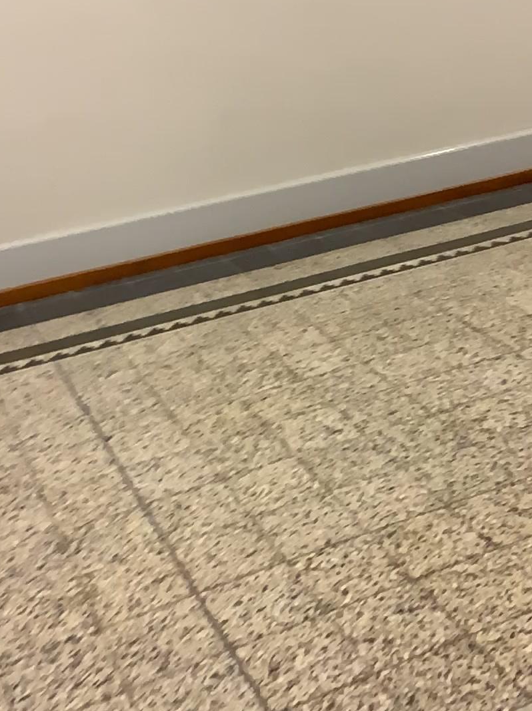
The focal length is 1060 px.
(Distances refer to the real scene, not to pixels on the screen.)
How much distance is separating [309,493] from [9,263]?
1.93 metres

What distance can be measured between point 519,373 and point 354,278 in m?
0.98

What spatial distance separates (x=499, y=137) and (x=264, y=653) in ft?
10.6

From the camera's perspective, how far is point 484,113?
182 inches

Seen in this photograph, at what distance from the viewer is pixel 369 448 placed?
2709 mm

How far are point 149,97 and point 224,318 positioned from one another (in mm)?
996

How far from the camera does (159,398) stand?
122 inches

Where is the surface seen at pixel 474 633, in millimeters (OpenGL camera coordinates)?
(394, -525, -2022)

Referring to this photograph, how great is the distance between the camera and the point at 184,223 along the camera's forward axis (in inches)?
167

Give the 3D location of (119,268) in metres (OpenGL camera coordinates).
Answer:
(-0.57, 0.34, -4.17)

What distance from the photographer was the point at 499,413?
9.19 feet

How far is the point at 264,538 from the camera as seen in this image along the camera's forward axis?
94.3 inches

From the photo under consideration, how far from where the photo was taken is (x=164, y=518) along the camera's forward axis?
2517mm

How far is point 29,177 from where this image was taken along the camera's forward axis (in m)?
3.96

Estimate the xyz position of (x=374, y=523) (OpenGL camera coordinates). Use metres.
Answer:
(0.24, -0.38, -2.40)

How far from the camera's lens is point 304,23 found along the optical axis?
4159mm
